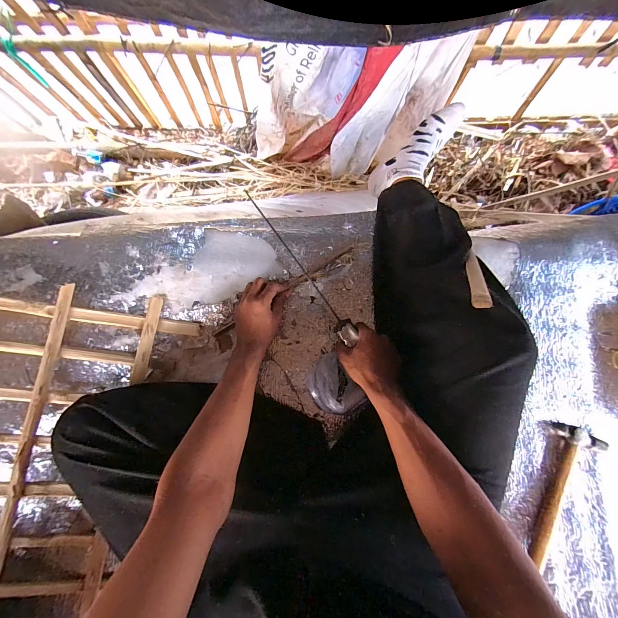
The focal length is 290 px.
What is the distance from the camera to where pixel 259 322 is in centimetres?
48.0

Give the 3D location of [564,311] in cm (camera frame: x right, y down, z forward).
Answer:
(45.4, 0.5, 51.9)

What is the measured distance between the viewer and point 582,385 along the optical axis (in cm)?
50.2

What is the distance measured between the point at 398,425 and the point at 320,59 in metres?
0.855

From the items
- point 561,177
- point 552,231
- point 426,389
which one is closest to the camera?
point 426,389

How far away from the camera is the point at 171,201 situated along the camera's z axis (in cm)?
120.0

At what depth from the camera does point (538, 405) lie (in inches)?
19.75

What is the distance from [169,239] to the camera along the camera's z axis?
0.546m

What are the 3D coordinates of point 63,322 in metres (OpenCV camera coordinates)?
(-0.406, 0.022, 0.483)

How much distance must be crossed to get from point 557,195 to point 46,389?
1.500 meters

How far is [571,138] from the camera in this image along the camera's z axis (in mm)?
1040

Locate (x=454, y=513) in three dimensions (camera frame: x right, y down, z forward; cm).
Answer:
(14.6, 20.4, 29.3)

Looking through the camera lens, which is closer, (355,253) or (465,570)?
(465,570)

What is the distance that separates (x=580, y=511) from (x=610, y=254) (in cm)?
44.5

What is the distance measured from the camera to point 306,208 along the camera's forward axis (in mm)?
763

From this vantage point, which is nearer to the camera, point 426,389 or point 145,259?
point 426,389

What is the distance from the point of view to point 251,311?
0.478m

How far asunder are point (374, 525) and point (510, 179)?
3.936 ft

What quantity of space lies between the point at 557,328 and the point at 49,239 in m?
0.945

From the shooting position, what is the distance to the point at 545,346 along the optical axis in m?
0.511

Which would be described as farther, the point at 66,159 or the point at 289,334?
the point at 66,159

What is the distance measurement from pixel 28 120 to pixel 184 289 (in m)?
1.323

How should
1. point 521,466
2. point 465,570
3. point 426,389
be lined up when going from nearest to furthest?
point 465,570 < point 426,389 < point 521,466
